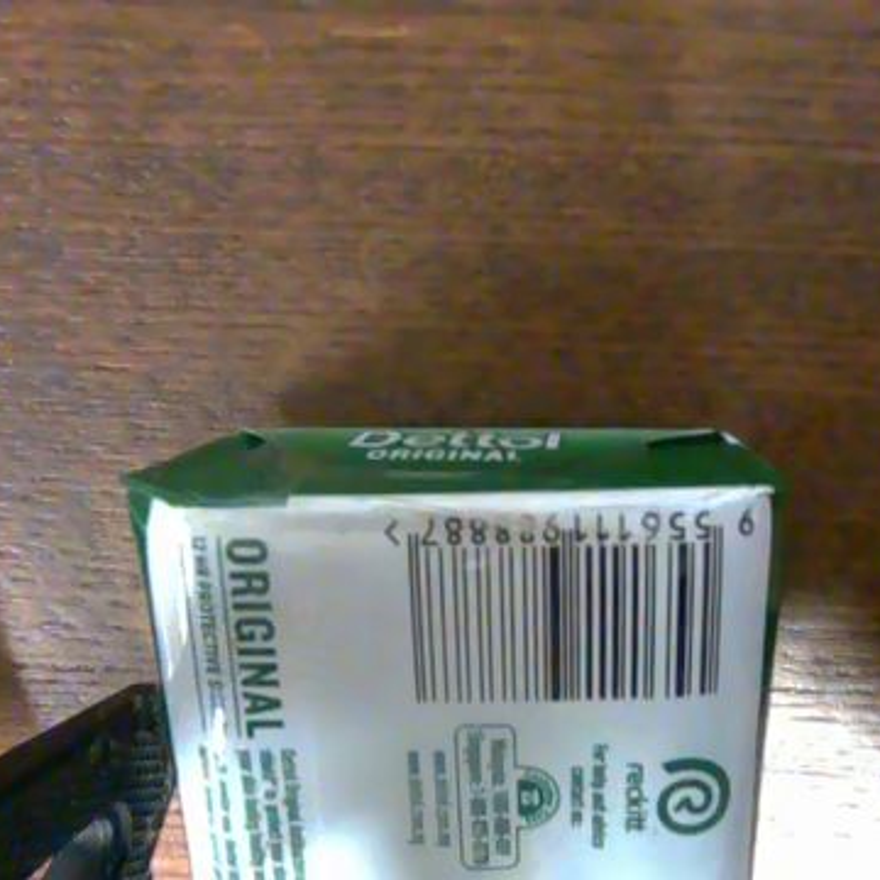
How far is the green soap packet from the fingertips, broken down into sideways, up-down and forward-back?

0.2 inches left, 1.1 inches up and 0.7 inches back

